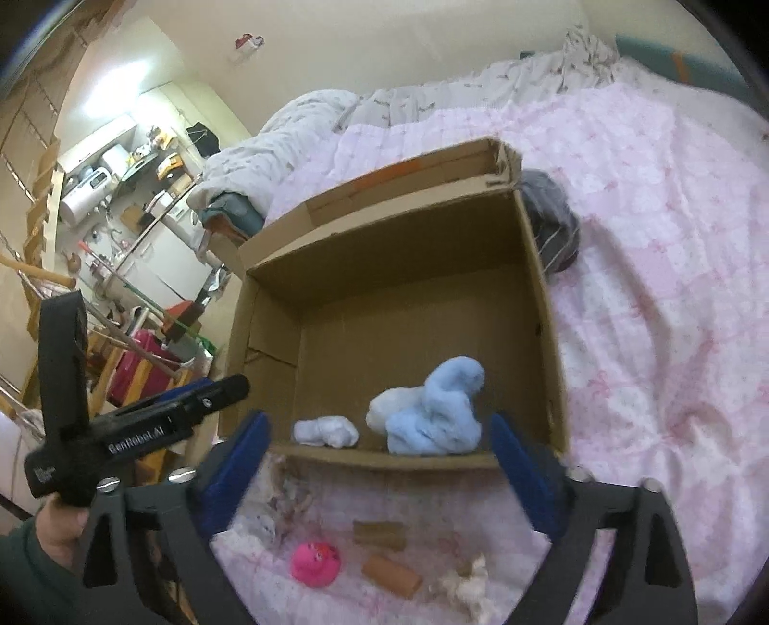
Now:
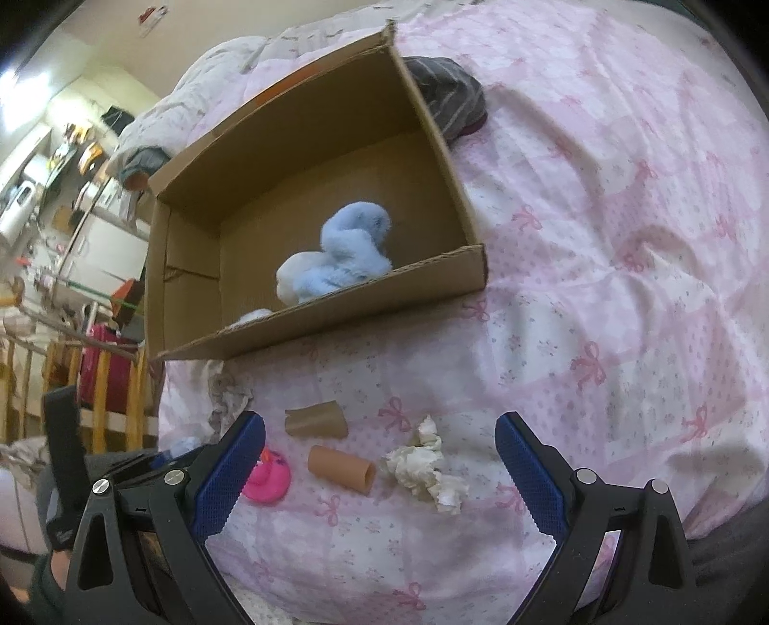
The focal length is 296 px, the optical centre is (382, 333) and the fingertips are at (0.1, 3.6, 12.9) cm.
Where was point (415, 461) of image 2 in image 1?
[465, 590]
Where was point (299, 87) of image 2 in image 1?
[413, 211]
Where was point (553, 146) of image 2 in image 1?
[635, 303]
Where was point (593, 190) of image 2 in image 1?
[661, 358]
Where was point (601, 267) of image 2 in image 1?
[650, 434]
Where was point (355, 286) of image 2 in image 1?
[447, 454]
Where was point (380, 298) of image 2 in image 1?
[464, 465]
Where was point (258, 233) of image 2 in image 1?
[344, 337]
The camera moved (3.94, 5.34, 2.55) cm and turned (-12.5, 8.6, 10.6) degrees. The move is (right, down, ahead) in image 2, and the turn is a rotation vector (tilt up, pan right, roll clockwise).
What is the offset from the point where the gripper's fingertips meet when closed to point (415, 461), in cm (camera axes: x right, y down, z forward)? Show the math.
In image 1: (465, 590)
Lens distortion: too large to triangulate
Estimated depth ≈ 14.1 cm
Right of the camera ≈ 1.7 cm
Down from the camera ≈ 6.6 cm
From the fingertips = (right, down, depth) − fingertips = (1.7, 6.6, 14.1) − (0.1, 3.6, 12.9) = (1.6, 3.0, 1.2) cm
Between the fingers? no
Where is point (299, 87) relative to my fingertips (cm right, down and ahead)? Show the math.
In image 1: (413, 211)
Lens distortion: too large to triangulate
Estimated depth ≈ 16.4 cm
Right of the camera ≈ -6.4 cm
Down from the camera ≈ -19.1 cm
From the fingertips = (right, down, depth) − fingertips = (-6.4, -19.1, 16.4) − (0.1, 3.6, 12.9) = (-6.5, -22.7, 3.5) cm
Between the fingers? no
